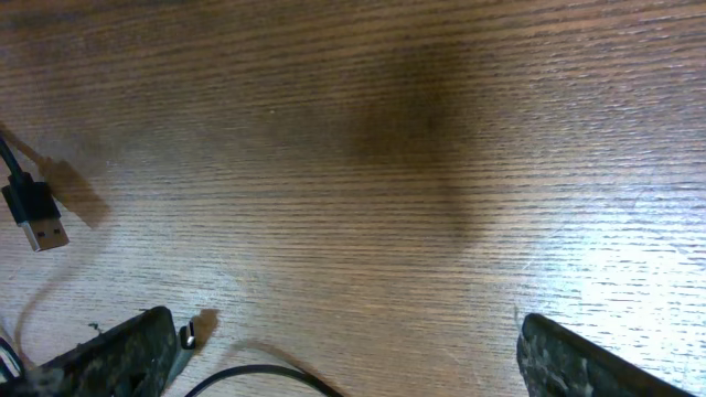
Question: To aim the TCP right at the plug, is that up or down in the image?
A) down
B) up
Answer: B)

Question: For the next grasp on the plug, shift left or shift right?
A) right
B) left
Answer: B)

Question: Suppose you drive the end effector forward by 0.1 m. Would you still come up short of the plug?
A) Yes
B) No
Answer: B)

